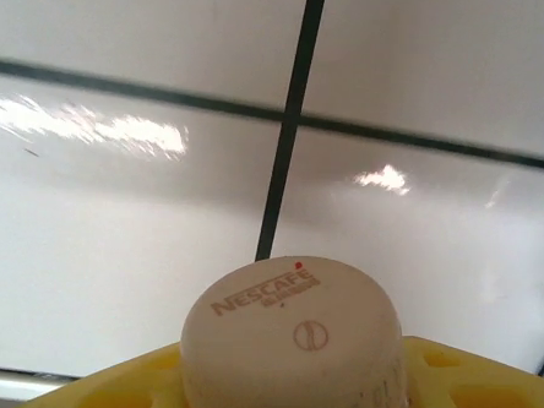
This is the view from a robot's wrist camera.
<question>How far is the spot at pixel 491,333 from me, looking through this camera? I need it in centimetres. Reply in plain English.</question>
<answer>The distance between the lens and the spot at pixel 491,333 is 15.1 centimetres.</answer>
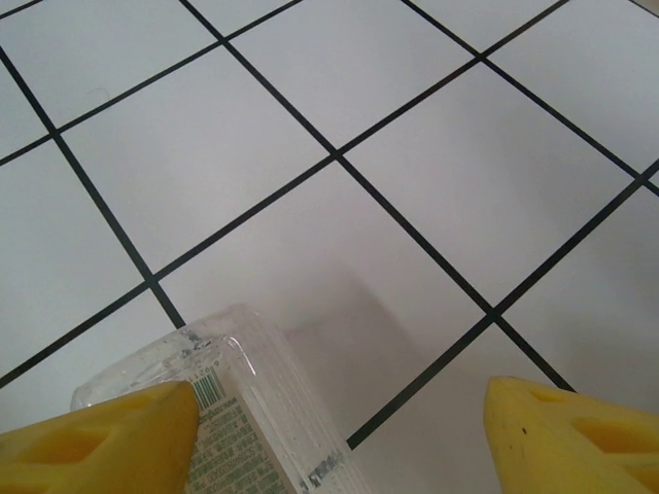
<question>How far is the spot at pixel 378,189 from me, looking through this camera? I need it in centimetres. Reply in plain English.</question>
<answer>The distance between the lens and the spot at pixel 378,189 is 18.6 centimetres.</answer>
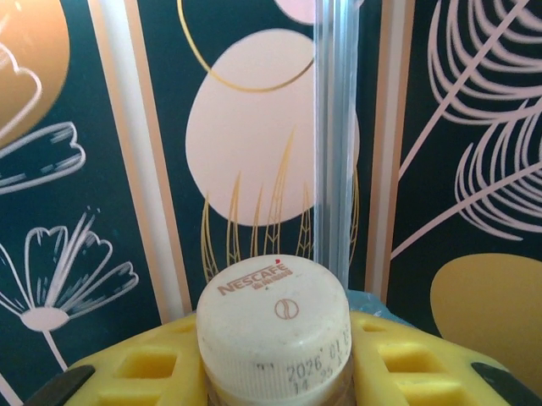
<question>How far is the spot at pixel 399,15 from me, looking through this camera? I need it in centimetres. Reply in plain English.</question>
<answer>The distance between the lens and the spot at pixel 399,15 is 35.7 centimetres.</answer>
